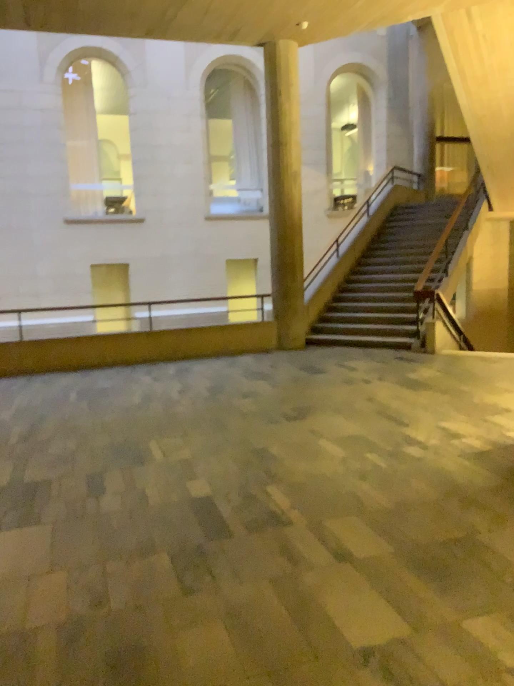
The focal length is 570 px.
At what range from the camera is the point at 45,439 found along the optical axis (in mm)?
4836

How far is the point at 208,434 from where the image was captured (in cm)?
494

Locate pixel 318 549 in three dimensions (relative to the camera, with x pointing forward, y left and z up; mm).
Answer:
(2994, -328, -1117)

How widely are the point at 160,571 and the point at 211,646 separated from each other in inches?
24.9

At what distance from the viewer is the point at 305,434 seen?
4891 millimetres

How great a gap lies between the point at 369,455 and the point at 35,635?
268 cm

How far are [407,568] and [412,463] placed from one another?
56.8 inches

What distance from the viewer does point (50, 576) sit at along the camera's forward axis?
2.82m

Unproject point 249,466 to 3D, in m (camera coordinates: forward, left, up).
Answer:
(4.20, 0.05, -0.96)

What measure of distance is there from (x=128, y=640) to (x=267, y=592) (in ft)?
2.12

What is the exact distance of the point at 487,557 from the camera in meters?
2.85

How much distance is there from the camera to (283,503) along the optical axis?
3.56m

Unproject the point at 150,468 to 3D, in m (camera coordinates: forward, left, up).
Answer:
(4.21, 0.78, -0.98)

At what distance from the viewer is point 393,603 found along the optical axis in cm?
252

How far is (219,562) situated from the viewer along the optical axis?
290cm

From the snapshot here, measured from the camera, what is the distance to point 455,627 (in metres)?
2.34
